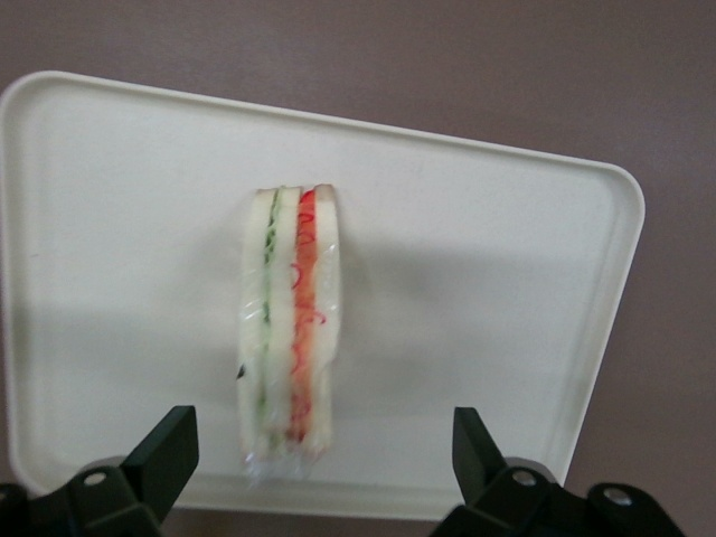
Quick question, how long is the sandwich at [290, 324]?
Answer:
Approximately 5 inches.
teleop here, will the sandwich at [290, 324] fit between the pads at 2.7 inches open?
Answer:
yes
Tell me the distance from the viewpoint to the sandwich at [290, 324].
Answer:
It's about 8 inches away.
